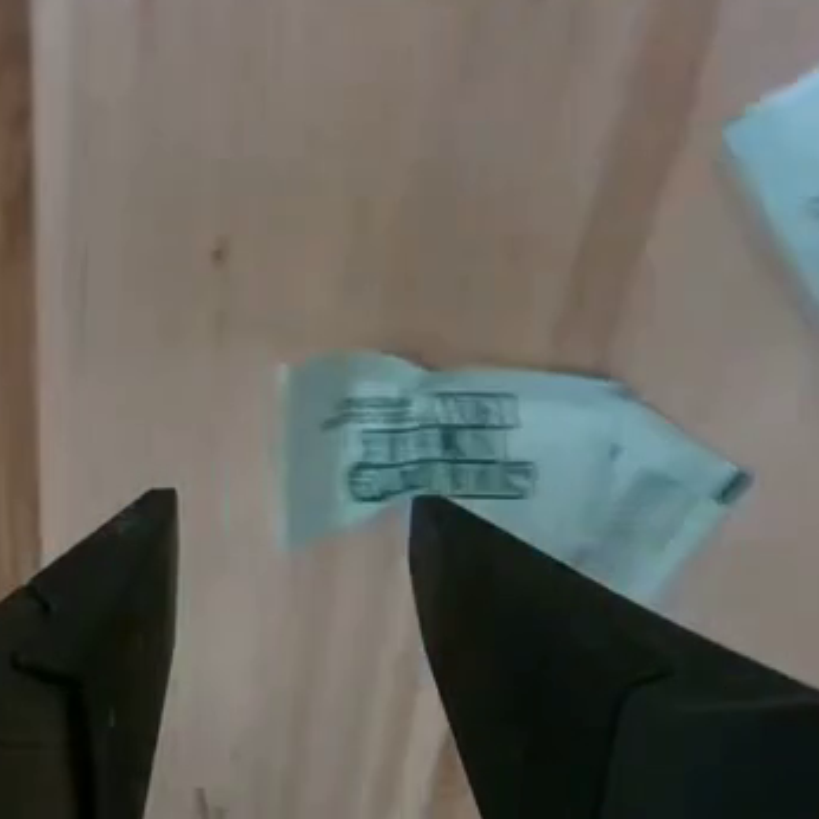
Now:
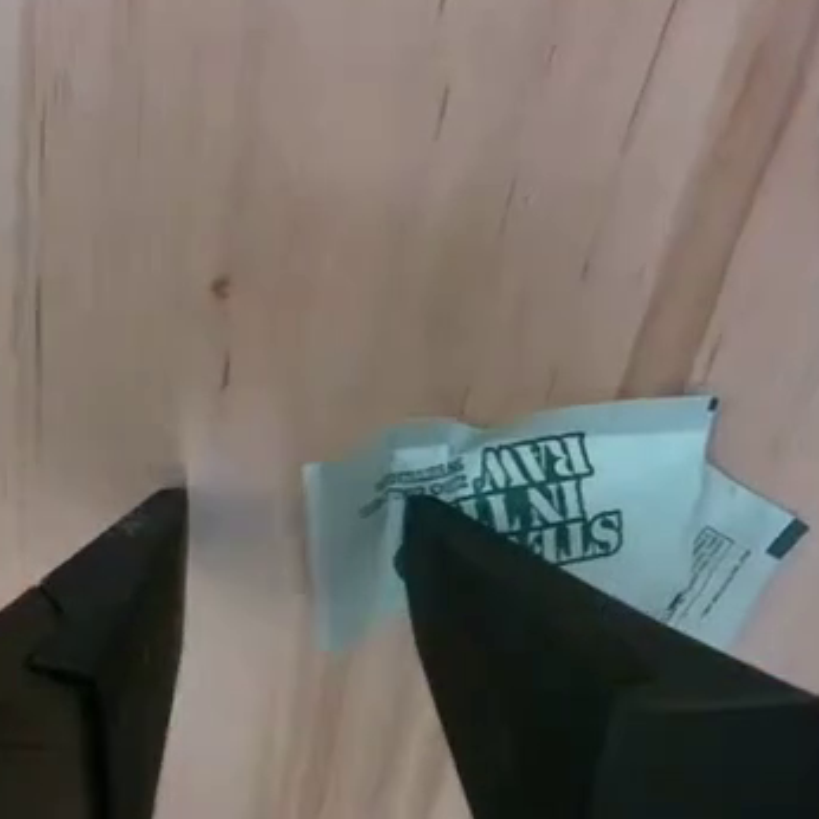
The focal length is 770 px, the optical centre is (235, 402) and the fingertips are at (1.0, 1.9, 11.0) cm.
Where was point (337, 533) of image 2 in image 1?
[303, 438]
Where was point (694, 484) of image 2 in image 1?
[599, 450]
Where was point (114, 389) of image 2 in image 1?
[138, 330]
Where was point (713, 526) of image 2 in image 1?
[650, 469]
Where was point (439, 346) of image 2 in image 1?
[388, 297]
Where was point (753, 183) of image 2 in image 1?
[660, 177]
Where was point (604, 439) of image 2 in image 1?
[529, 402]
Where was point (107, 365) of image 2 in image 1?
[133, 313]
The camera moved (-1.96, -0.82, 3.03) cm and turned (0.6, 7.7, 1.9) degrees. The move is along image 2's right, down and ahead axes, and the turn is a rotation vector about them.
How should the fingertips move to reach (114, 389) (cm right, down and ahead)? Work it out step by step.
In image 1: (138, 330)
Lens distortion: small
Corrected for the turn = (138, 330) rotated by (-0.6, -7.7, -1.9) degrees = (28, 341)
Shift in x = 28 - 114 = -86 px
Pixels from centre = 28 - 235 = -207 px
Depth = (focal length · move right - pixels from centre · move ahead) / shift = (770 · (-1.96) - (-207) · 3.03) / (-86) = (-1509.2 - (-627.21)) / (-86) = -881.99 / (-86) = 10.3 cm
Right of the camera = (x - centre x) · depth / focal length = (114 - 235) · 10.3 / 770 = -1.6 cm
Down from the camera = (y - centre y) · depth / focal length = (389 - 402) · 10.3 / 770 = -0.2 cm
From the fingertips = (right, down, depth) - fingertips = (-1.6, -0.2, 10.3) - (1.0, 1.9, 11.0) = (-2.6, -2.1, -0.7) cm
If I closed now, would that point be between the fingertips? no
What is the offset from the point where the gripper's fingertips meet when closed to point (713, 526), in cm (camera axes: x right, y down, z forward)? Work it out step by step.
In image 1: (650, 469)
Lens distortion: small
Corrected for the turn = (650, 469) rotated by (-0.6, -7.7, -1.9) degrees = (527, 462)
Shift in x = 527 - 713 = -186 px
Pixels from centre = 527 - 235 = 292 px
Depth = (focal length · move right - pixels from centre · move ahead) / shift = (770 · (-1.96) - 292 · 3.03) / (-186) = (-1509.2 - 884.76) / (-186) = -2393.96 / (-186) = 12.9 cm
Right of the camera = (x - centre x) · depth / focal length = (713 - 235) · 12.9 / 770 = 8.0 cm
Down from the camera = (y - centre y) · depth / focal length = (526 - 402) · 12.9 / 770 = 2.1 cm
From the fingertips = (right, down, depth) - fingertips = (8.0, 2.1, 12.9) - (1.0, 1.9, 11.0) = (7.0, 0.2, 1.9) cm
If I closed now, would that point be between the fingertips? no
